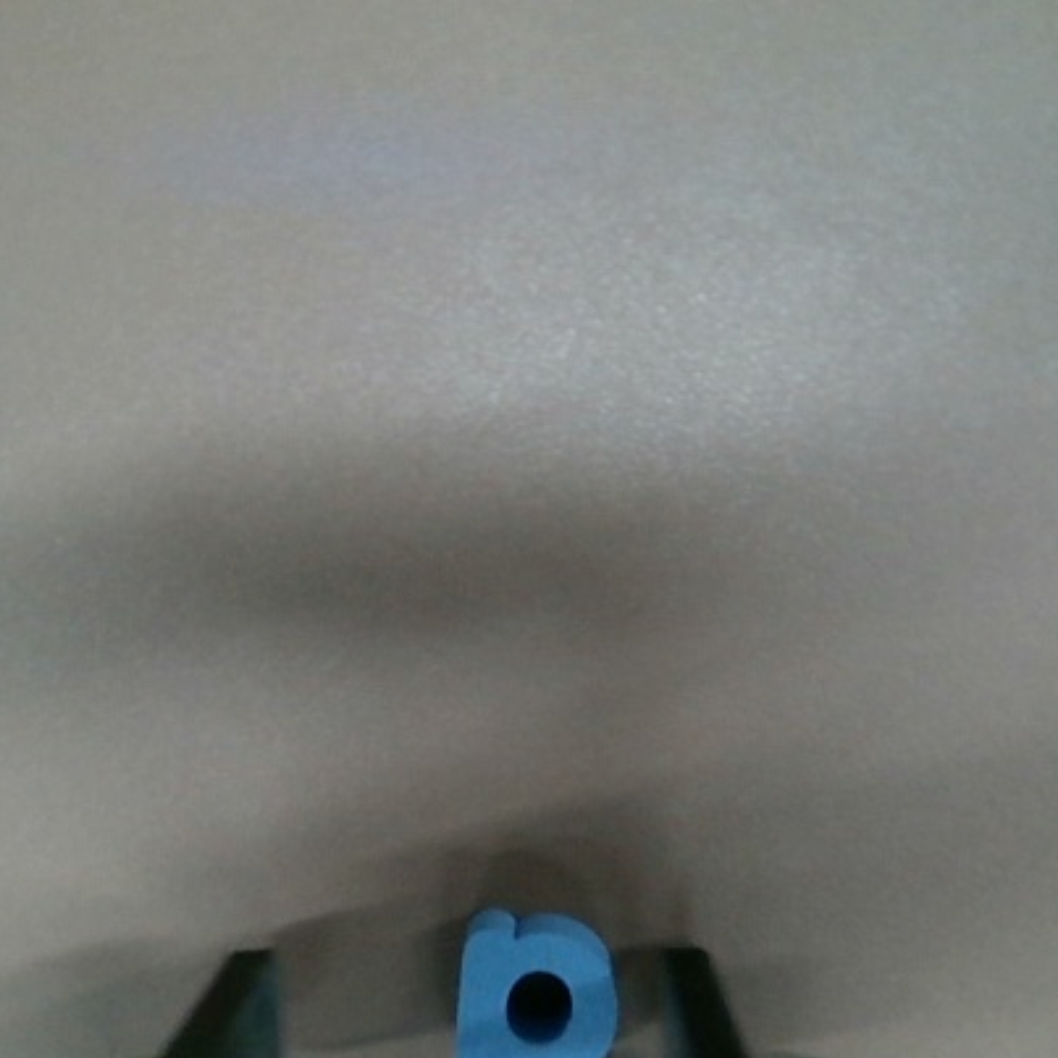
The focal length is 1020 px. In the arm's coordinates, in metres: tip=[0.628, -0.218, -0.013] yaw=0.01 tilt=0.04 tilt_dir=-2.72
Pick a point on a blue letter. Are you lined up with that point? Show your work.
Blue letter: at (539, 996)
Spot straight below the gripper: (469, 990)
Error right in the image ≈ 0.012 m
Error up in the image ≈ 0.004 m
Image right, in the arm's axes = (cos(yaw), sin(yaw)) = (cos(0.01), sin(0.01)) = (1.000, 0.010)
Image up, in the arm's axes = (-sin(yaw), cos(yaw)) = (-0.010, 1.000)
Move = error right × image right + error up × image up = 0.012 × (1.000, 0.010) + 0.004 × (-0.010, 1.000) = (0.012, 0.004) m
Goal = tip + move = (0.628, -0.218) + (0.012, 0.004) = (0.640, -0.214) m
Distance to move = √(0.012² + 0.004²) = 0.013 m
Lined up (within 0.02 m)? 0.013 < 0.02, so yes
